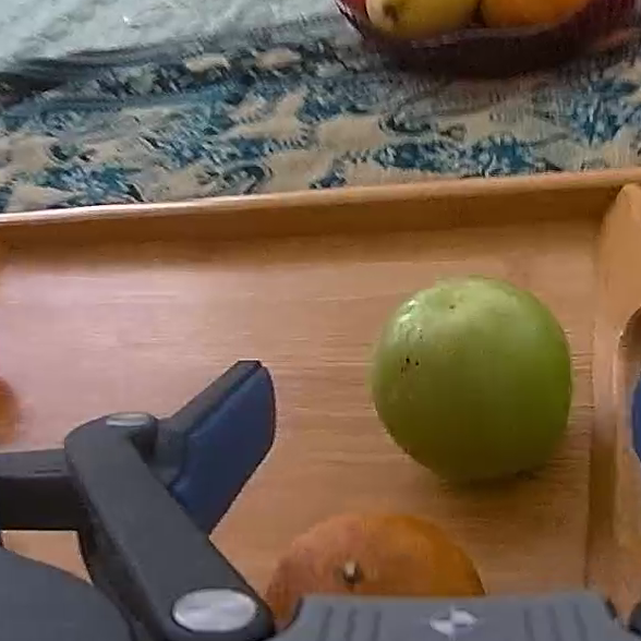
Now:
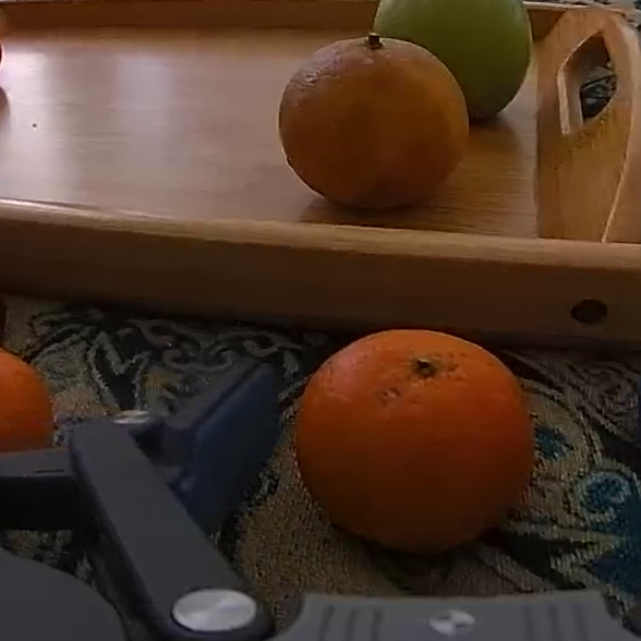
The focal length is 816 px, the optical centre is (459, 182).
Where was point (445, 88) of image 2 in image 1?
hidden
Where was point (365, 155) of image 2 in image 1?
out of view
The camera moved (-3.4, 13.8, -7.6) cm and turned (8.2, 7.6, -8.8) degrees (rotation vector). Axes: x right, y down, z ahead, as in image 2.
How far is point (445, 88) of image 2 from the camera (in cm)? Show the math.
Match in image 1: hidden, so can't triangulate
Depth ≈ 21.8 cm
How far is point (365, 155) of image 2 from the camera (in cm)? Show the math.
Match in image 1: out of view, so can't triangulate
Depth ≈ 21.2 cm
